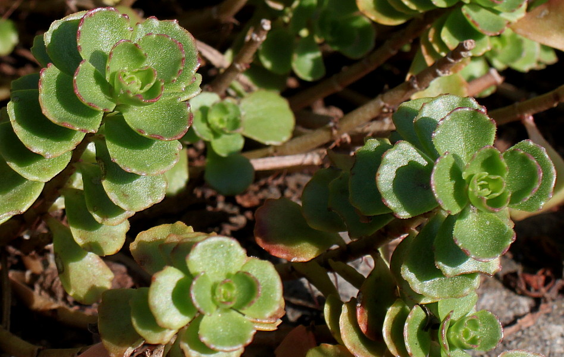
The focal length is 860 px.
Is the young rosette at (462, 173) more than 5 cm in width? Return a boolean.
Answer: false
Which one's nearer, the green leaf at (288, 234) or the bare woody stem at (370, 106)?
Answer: green leaf
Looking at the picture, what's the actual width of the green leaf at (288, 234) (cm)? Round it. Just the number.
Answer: 1
